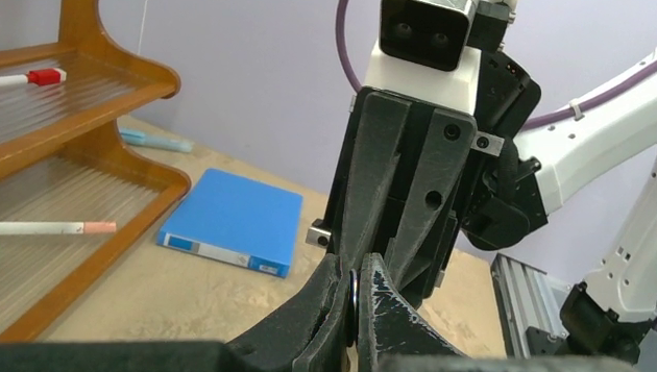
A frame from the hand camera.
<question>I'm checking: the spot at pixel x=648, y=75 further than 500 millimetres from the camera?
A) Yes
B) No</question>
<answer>B) No</answer>
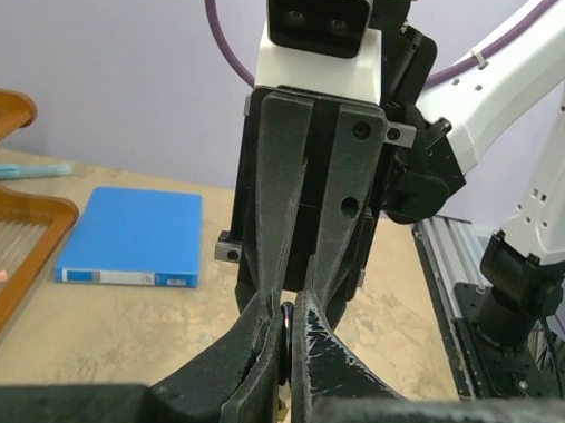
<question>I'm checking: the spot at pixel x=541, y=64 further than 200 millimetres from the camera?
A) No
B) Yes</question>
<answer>B) Yes</answer>
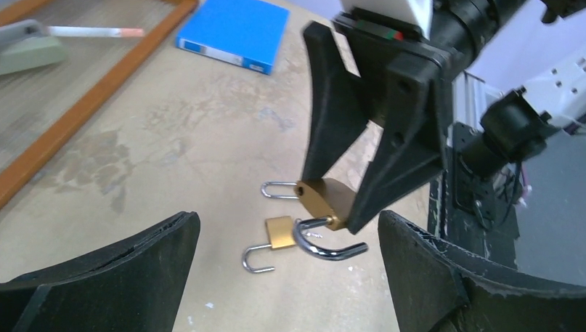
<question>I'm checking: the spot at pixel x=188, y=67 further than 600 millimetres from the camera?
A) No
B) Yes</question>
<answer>A) No</answer>
